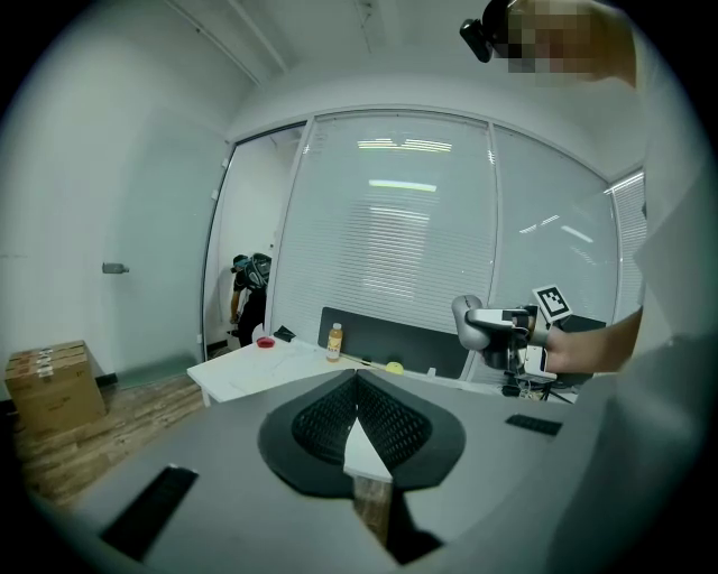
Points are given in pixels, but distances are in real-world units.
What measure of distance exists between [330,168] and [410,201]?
1.719ft

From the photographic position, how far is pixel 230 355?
626 mm

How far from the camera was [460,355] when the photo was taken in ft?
2.376

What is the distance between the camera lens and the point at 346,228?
0.878 metres

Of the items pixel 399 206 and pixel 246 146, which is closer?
pixel 399 206

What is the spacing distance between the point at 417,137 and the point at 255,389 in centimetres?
143.9

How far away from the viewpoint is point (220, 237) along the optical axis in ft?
4.873

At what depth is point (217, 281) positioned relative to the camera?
5.093 ft

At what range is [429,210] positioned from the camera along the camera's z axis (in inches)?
30.42

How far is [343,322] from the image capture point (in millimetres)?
867

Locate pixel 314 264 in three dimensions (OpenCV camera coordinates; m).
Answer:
(-0.245, -0.123, 0.925)

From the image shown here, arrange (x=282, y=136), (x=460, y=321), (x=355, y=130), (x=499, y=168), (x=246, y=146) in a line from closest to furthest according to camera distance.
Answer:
(x=460, y=321), (x=499, y=168), (x=355, y=130), (x=246, y=146), (x=282, y=136)

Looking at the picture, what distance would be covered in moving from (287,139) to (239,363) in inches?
101.73

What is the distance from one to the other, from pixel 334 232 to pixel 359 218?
0.155 meters

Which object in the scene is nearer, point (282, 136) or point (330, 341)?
point (330, 341)

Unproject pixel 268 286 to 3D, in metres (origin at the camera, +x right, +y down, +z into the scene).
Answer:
(-0.568, 0.003, 0.998)

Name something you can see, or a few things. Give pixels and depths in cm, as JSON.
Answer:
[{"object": "mouse", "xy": [471, 335], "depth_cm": 25.4}]

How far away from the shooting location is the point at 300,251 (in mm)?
947
